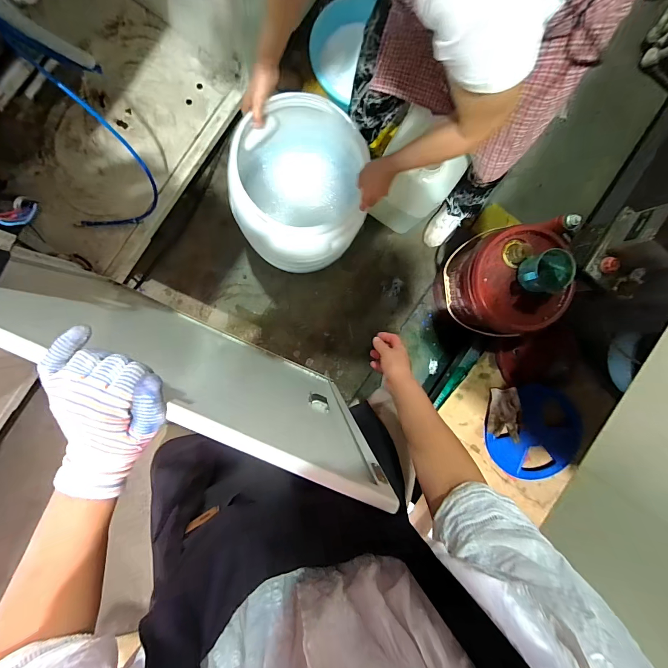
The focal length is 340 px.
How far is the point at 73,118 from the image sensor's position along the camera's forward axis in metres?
0.994

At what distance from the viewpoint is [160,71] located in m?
1.015

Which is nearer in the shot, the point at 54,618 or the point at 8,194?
the point at 54,618

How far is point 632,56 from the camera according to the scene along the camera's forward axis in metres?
1.280

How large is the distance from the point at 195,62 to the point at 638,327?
1459mm

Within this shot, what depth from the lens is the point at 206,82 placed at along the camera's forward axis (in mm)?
1020

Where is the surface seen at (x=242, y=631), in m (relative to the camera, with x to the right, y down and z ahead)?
(-0.063, 0.205, 0.234)

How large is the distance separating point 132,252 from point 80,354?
2.871ft

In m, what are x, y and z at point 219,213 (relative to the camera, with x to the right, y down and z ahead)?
(-0.397, -0.420, 1.180)

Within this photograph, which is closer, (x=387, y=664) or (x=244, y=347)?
(x=387, y=664)

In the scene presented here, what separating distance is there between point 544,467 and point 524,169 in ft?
3.415

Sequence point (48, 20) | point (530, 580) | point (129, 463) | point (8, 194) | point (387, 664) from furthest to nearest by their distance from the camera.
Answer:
1. point (48, 20)
2. point (8, 194)
3. point (129, 463)
4. point (530, 580)
5. point (387, 664)

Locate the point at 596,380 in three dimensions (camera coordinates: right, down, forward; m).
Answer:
(0.826, 0.148, 1.068)

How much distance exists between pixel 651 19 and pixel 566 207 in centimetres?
79.6

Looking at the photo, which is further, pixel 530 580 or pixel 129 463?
pixel 129 463

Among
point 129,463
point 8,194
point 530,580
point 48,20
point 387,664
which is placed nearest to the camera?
point 387,664

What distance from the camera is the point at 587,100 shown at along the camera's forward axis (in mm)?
1451

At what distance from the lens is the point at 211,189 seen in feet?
3.862

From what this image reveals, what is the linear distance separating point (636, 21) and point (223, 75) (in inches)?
60.44

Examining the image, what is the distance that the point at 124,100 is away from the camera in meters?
1.009

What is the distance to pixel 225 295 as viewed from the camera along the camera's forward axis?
1204 millimetres

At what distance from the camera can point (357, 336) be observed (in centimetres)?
126.3

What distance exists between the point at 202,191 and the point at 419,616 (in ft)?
4.179
